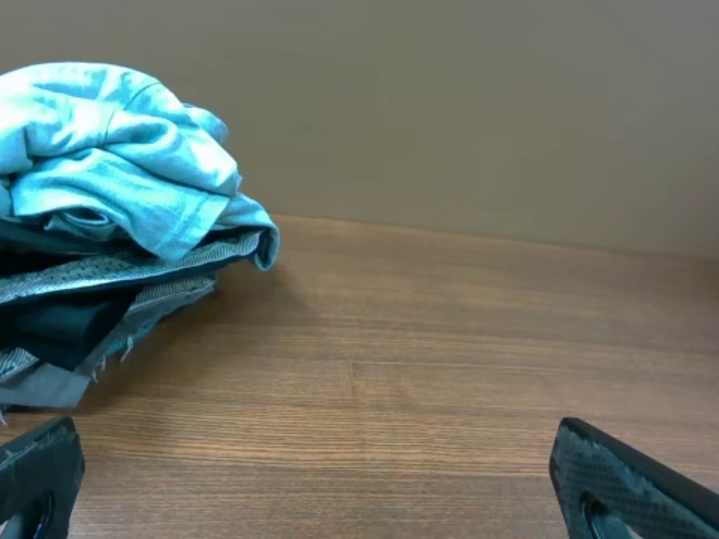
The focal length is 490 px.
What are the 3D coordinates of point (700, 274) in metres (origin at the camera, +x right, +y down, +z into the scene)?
(0.465, 0.007, 0.697)

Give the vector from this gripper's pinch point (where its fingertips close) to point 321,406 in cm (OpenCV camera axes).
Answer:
(-1.9, 6.3, 24.7)

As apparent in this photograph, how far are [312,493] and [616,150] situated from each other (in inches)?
22.73

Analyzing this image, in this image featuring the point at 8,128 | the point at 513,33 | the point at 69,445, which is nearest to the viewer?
the point at 69,445

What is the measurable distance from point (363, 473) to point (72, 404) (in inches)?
7.01

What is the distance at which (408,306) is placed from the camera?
0.479 metres

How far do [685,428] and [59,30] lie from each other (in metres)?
0.683

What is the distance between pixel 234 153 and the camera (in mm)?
568

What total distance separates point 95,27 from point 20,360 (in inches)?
15.54

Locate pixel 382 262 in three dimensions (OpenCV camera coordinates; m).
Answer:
(0.025, -0.007, 0.548)

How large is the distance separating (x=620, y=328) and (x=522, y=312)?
0.106m

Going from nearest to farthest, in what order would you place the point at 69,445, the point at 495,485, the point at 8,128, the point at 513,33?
the point at 69,445, the point at 8,128, the point at 495,485, the point at 513,33

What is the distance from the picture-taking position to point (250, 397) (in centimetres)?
33.4

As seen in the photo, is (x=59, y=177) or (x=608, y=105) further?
(x=608, y=105)

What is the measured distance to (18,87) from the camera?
26.7cm

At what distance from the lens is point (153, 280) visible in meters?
0.295

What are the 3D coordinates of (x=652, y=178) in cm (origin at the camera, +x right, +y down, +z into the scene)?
(38.6, -12.0, 67.1)

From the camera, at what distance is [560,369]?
440 millimetres

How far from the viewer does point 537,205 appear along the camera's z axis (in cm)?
66.6

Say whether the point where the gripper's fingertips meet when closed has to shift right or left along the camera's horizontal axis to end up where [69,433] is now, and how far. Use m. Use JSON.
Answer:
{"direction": "left", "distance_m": 0.046}

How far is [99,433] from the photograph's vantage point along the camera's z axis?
11.09 inches

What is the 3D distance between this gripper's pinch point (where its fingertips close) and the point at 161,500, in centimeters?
20.9

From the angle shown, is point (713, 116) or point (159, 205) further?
point (713, 116)

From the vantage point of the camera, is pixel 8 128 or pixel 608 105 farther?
pixel 608 105

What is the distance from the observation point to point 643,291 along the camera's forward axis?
24.29 inches

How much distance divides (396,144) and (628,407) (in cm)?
36.6

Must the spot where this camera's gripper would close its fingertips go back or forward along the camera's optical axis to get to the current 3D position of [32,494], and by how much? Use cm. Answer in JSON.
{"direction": "back", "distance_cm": 2.0}
